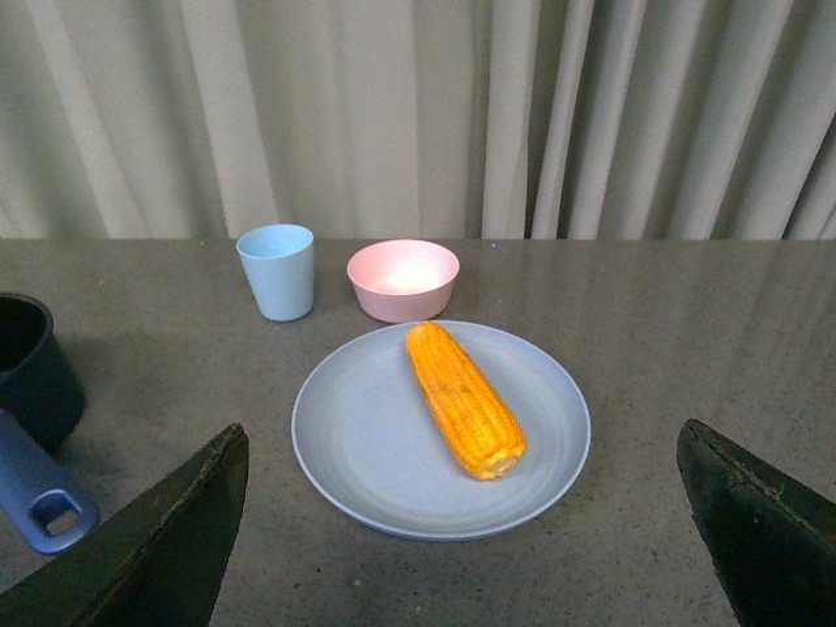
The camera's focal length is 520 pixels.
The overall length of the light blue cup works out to 0.104 m.
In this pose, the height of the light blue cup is 0.081 m.
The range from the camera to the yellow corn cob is 0.359 m.
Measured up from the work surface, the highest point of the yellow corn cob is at 0.052 m.
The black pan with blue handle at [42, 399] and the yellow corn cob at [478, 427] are 0.329 m apart.
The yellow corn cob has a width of 0.049 m.
